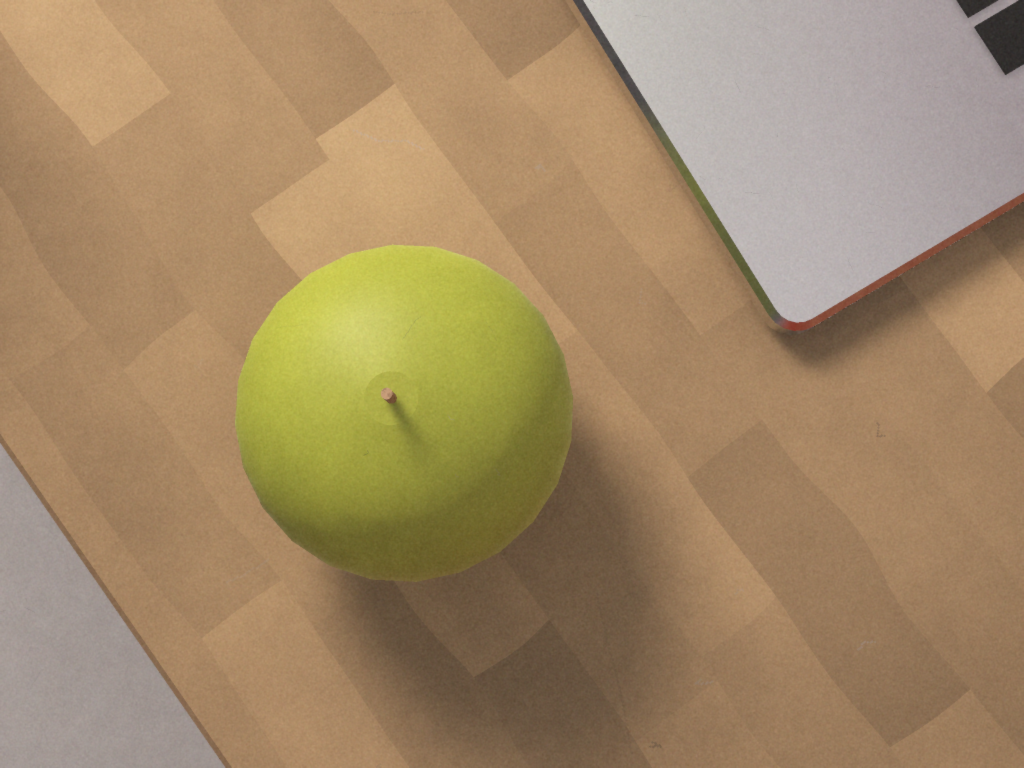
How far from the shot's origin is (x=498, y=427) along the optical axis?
0.30 m

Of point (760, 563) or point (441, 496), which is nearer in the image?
point (441, 496)

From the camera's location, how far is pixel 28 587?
4.271ft

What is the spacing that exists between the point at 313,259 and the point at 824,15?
158 mm

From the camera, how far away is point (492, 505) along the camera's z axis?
306mm

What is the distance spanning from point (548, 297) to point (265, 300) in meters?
0.08

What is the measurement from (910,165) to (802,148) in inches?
1.17

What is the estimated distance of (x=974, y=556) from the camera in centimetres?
36.8

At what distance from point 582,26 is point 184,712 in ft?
3.46

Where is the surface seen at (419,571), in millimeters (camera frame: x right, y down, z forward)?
(-22, 44, 316)

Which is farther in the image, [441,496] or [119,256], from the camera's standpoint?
[119,256]

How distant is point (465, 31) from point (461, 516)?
154 mm

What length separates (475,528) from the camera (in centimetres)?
30.7

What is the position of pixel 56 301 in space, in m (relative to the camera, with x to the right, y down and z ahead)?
(-0.128, -0.023, 0.377)

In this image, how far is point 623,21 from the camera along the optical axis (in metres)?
0.37

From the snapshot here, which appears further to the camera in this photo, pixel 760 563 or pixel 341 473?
pixel 760 563

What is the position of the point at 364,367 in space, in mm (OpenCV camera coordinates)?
(-33, -4, 298)

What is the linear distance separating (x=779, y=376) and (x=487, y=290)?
10.2 cm

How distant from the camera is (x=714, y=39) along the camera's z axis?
1.219ft

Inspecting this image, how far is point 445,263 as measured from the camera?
0.32 metres

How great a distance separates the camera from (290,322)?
0.31 meters
